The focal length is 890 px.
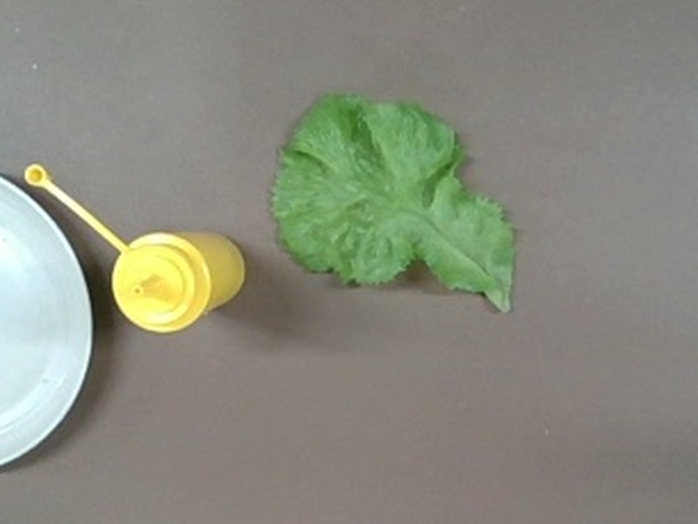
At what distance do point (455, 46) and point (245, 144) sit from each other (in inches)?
5.63

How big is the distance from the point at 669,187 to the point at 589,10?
12.0 cm

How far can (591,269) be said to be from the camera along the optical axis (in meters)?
0.56

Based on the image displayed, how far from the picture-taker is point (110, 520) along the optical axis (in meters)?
0.57

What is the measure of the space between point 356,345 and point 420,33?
7.77 inches

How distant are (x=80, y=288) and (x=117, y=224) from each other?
5.0cm

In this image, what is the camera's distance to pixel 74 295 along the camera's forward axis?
551mm

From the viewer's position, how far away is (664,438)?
0.56 meters

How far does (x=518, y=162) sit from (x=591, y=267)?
0.265ft

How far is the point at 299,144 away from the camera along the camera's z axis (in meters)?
0.56

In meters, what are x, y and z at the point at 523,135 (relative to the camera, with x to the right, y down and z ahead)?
(0.109, -0.077, 0.562)

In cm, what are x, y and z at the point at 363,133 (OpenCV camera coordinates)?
(0.9, -7.7, 55.3)

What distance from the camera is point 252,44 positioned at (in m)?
0.56

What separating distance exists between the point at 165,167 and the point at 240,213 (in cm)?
5.5

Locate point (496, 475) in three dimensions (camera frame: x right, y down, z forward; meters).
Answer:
(0.096, 0.140, 0.566)

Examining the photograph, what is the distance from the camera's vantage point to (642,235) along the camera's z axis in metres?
0.56

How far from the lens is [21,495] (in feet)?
1.89

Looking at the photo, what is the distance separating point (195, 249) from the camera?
43.3 centimetres
